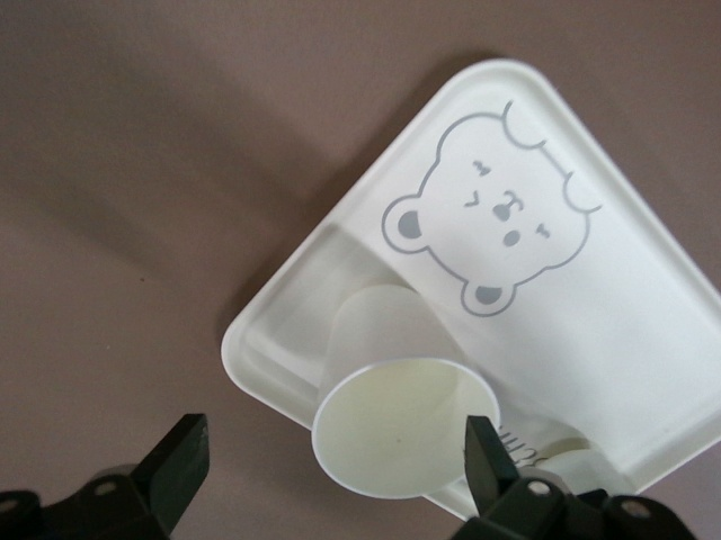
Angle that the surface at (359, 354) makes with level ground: 82 degrees
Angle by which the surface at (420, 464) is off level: 73 degrees
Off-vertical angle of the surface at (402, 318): 7 degrees
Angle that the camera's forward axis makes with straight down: 24 degrees
